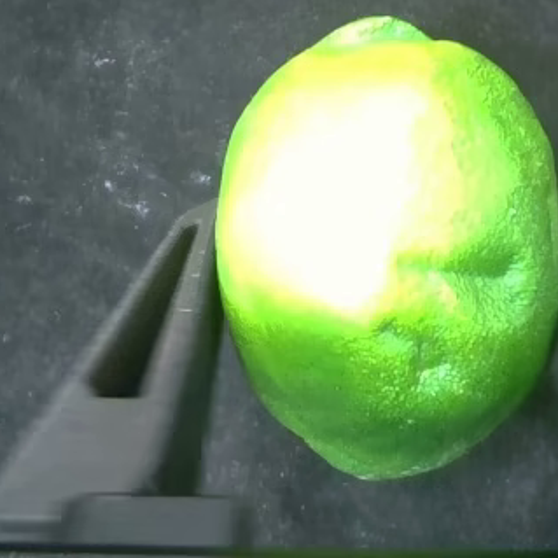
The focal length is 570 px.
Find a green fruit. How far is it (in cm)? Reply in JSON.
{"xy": [389, 261], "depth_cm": 8.4}
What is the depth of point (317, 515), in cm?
14.0
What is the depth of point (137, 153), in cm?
14.3
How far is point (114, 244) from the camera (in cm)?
14.4
